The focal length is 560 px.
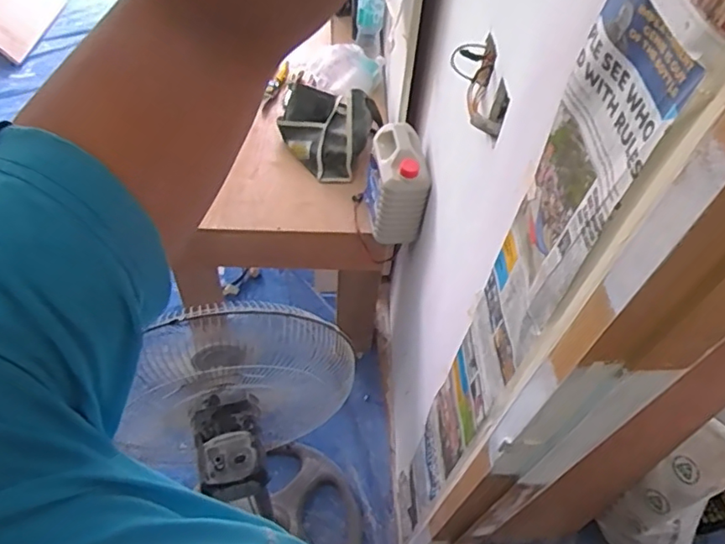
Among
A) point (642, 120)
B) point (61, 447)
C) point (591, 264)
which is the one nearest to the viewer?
point (61, 447)

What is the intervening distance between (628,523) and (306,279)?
46.80 inches

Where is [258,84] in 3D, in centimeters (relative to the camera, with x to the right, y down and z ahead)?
(-5.2, -9.4, 28.0)

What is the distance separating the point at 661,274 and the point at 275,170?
1.172 meters

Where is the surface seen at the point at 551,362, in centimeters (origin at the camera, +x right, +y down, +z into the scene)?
(18.6, 8.9, 54.8)

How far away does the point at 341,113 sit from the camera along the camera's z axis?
56.41 inches

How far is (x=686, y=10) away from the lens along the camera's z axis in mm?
333

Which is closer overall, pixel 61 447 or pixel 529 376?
pixel 61 447

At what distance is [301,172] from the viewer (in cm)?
144.3

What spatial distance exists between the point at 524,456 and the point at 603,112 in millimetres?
438

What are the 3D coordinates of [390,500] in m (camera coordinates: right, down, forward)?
(0.079, 0.646, 1.572)

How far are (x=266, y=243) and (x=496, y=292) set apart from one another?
796 mm

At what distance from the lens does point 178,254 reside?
1336 millimetres

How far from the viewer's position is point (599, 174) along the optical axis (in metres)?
0.449

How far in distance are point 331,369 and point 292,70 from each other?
984mm

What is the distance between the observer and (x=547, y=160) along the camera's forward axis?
557mm

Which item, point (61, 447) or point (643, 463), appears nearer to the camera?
point (61, 447)

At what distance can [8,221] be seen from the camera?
21.0 cm

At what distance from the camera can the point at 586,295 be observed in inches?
18.79

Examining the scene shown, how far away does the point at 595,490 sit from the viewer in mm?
1340

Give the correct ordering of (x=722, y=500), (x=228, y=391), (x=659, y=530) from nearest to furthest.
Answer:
(x=228, y=391) < (x=659, y=530) < (x=722, y=500)

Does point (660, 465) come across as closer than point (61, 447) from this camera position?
No

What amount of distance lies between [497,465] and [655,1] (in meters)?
0.575
